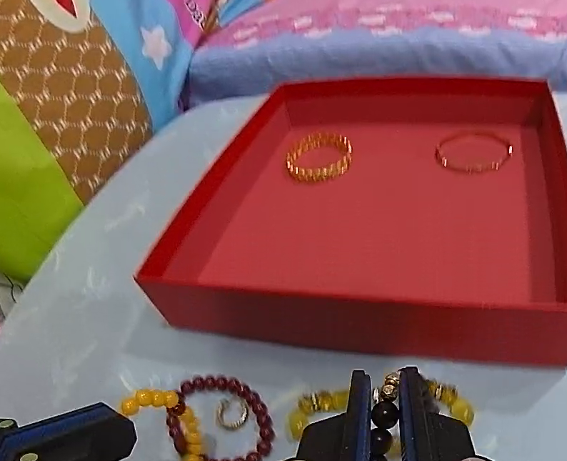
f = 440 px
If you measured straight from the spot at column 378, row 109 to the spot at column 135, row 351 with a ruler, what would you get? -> 28.0 centimeters
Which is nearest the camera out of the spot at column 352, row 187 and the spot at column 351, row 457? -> The spot at column 351, row 457
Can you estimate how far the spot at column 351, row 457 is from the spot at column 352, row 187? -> 26.8 centimeters
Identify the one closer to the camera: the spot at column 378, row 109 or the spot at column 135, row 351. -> The spot at column 135, row 351
